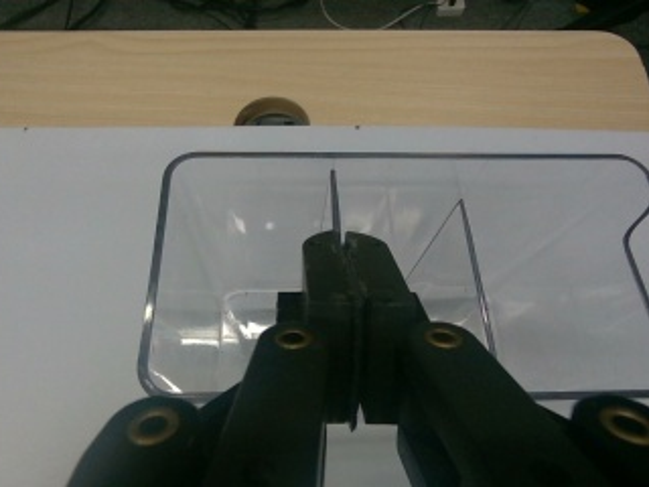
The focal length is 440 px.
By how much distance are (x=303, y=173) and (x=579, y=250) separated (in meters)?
0.149

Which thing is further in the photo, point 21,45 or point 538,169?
point 21,45

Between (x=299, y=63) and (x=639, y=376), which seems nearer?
(x=639, y=376)

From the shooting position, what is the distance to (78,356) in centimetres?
20.7

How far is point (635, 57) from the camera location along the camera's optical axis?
0.303m

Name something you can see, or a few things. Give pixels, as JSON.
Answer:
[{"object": "clear plastic container", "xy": [542, 295]}]

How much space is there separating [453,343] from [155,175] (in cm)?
21.4

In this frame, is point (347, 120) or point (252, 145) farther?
point (347, 120)

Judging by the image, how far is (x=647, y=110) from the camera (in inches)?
11.34

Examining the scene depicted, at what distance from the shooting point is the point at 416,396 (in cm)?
7.1

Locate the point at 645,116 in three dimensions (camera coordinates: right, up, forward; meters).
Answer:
(0.202, 0.080, 0.286)

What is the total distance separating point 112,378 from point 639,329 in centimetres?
25.3

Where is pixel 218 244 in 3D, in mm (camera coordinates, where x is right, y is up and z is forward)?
(-56, -1, 230)

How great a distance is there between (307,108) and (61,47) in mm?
185

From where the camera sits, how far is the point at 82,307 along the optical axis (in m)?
0.216

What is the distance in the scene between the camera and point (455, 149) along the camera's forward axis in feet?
0.827

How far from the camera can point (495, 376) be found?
0.212 feet

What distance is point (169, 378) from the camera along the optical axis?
0.675 ft
